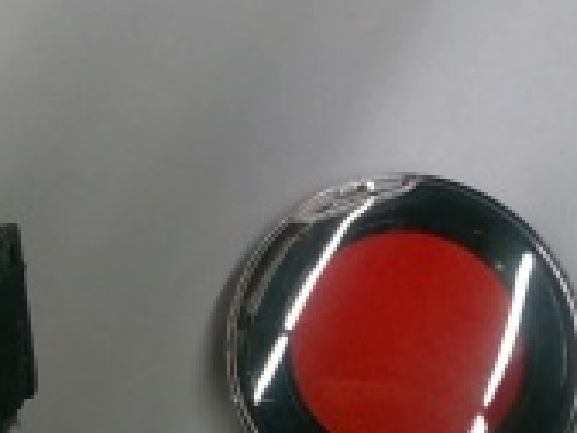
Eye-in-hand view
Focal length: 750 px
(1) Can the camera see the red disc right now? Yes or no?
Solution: yes
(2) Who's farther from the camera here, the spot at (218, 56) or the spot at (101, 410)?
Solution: the spot at (218, 56)
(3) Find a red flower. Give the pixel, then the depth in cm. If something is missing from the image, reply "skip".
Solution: skip
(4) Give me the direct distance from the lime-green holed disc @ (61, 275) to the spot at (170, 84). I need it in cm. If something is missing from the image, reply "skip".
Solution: skip
